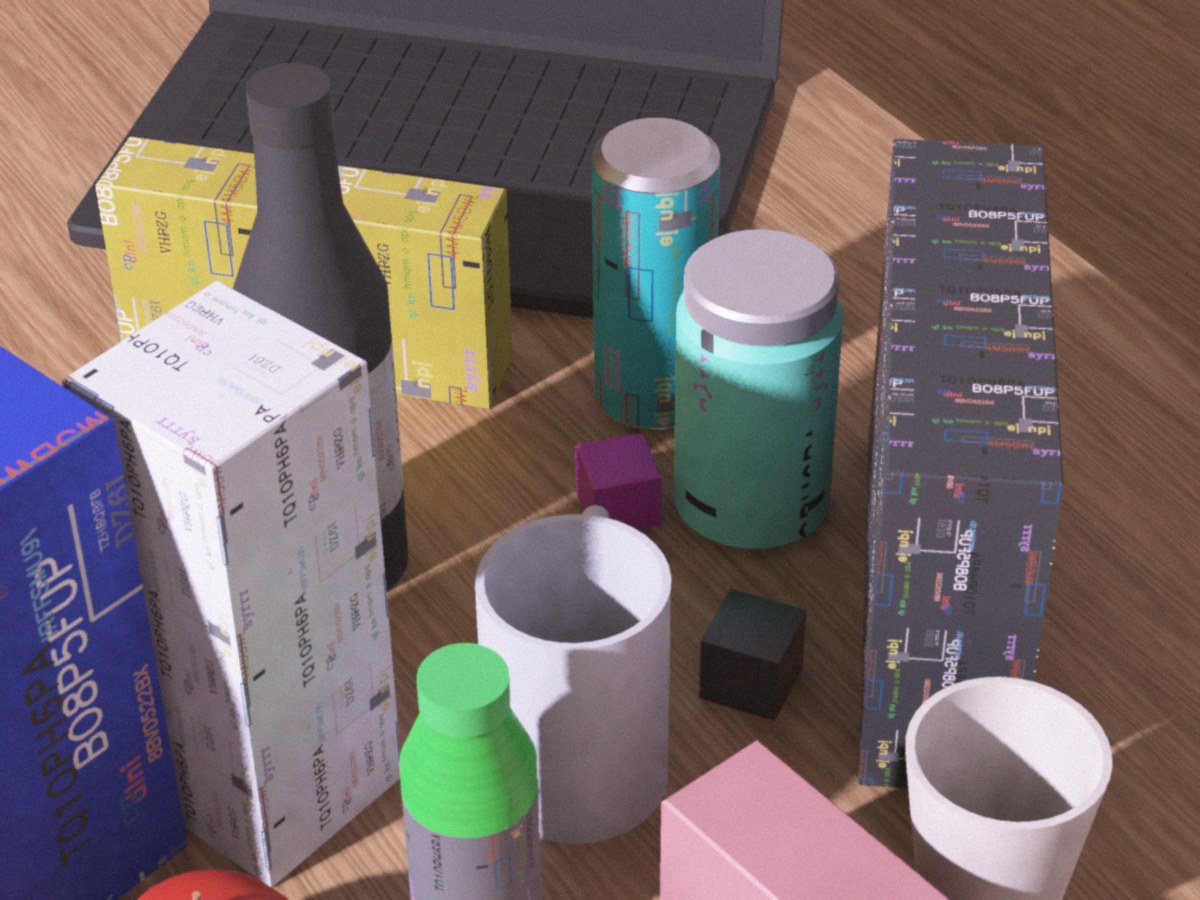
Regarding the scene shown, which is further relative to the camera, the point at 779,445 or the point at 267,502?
the point at 779,445

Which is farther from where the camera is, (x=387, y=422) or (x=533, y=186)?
(x=533, y=186)

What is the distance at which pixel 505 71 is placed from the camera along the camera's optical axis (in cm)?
130.7

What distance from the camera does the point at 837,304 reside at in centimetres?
100.0

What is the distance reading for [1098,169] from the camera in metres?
2.380

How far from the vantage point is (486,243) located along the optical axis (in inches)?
41.96

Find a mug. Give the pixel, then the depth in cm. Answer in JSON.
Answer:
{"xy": [588, 686], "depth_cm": 87.3}

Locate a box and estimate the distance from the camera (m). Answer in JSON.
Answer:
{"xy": [257, 570], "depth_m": 0.821}

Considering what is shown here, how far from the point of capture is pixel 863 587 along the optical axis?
102.9 centimetres

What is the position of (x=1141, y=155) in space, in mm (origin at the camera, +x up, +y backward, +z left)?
(282, -2398, -518)

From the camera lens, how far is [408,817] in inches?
33.05

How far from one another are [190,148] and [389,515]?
0.699ft

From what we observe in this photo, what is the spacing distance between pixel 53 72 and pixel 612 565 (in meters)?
0.562

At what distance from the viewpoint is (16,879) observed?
857mm

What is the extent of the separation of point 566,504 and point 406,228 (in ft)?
0.444

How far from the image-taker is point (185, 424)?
0.795m

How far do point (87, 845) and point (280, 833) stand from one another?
68mm

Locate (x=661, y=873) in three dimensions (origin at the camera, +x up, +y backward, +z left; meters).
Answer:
(-0.148, -0.877, -0.022)

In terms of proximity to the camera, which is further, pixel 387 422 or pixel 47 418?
pixel 387 422
